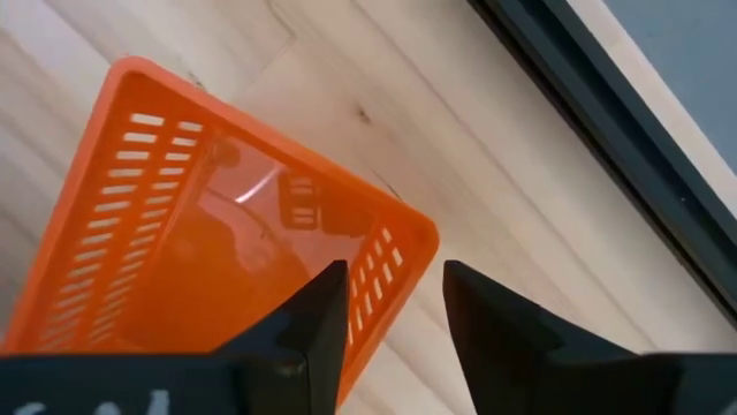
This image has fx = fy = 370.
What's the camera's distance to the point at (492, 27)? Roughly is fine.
16 cm
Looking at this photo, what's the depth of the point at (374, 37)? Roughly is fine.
16 cm
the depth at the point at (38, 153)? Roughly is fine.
18 cm
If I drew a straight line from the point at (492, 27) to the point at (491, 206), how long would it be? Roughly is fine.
8 cm
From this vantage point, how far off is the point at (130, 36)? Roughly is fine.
17 cm
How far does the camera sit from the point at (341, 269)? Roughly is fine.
10 cm
